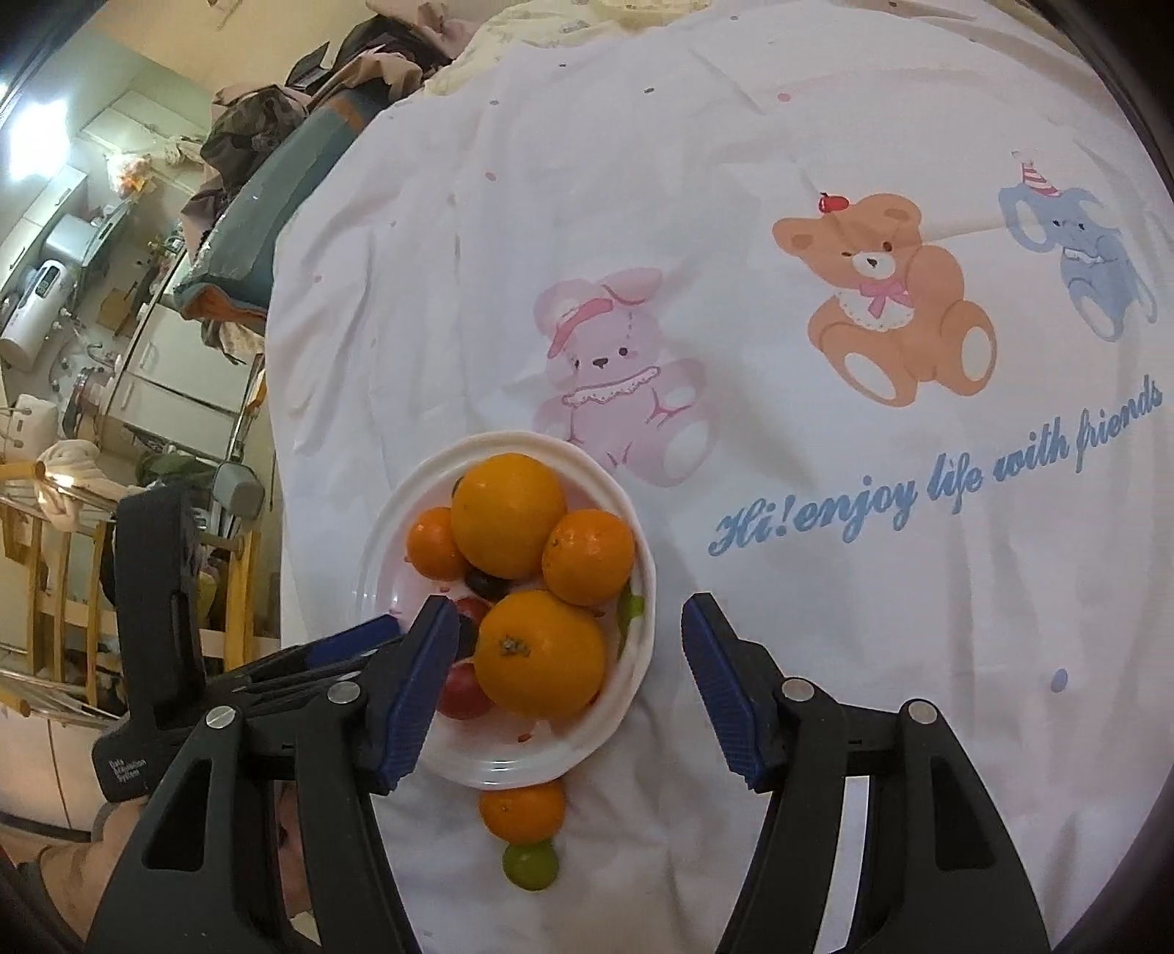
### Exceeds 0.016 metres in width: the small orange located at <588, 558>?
Yes

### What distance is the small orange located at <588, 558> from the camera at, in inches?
7.4 inches

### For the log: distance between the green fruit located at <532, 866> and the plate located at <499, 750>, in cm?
6.9 centimetres

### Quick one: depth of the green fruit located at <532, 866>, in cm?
17.3 centimetres

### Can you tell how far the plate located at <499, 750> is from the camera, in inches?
8.2 inches

